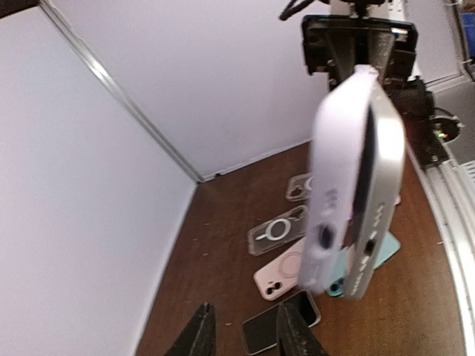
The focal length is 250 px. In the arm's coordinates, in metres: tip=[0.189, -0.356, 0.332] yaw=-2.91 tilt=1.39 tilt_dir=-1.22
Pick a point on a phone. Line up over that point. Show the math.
Phone: at (260, 329)
Where the gripper would land: below the picture
Gap right in the picture ≈ -0.176 m
Gap up in the picture ≈ 0.122 m
Picture right, in the arm's axes = (cos(yaw), sin(yaw)) = (cos(-2.91), sin(-2.91)) = (-0.973, -0.230)
Picture up, in the arm's axes = (-sin(yaw), cos(yaw)) = (0.230, -0.973)
Move = gap right * picture right + gap up * picture up = -0.176 * (-0.973, -0.230) + 0.122 * (0.230, -0.973) = (0.199, -0.078) m
New position = tip + move = (0.189, -0.356) + (0.199, -0.078) = (0.388, -0.434) m
Distance to move = sqrt(0.199^2 + (-0.078)^2) = 0.214 m
Lined up to begin with (within 0.02 m)? 0.214 >= 0.02, so no
